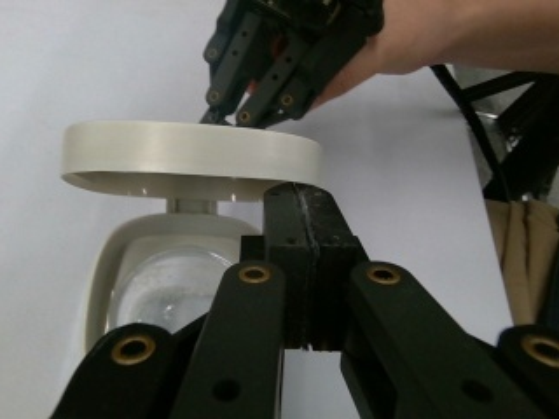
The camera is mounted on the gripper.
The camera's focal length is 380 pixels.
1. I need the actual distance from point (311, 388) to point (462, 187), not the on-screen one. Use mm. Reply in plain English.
The straight-line distance between point (311, 388) and point (462, 187) is 219 millimeters.
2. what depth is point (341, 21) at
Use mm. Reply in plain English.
The camera sees point (341, 21) at a depth of 172 millimeters.
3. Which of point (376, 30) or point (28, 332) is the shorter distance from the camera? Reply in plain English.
Measured from the camera, the closer of point (376, 30) and point (28, 332) is point (376, 30).
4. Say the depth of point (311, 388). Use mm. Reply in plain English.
The camera is separated from point (311, 388) by 233 millimeters.
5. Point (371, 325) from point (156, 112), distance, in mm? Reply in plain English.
The distance of point (371, 325) from point (156, 112) is about 281 millimeters.
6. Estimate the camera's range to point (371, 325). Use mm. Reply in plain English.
The range from the camera to point (371, 325) is 67 millimeters.
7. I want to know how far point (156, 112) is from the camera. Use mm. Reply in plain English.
The estimated depth of point (156, 112) from the camera is 303 millimeters.
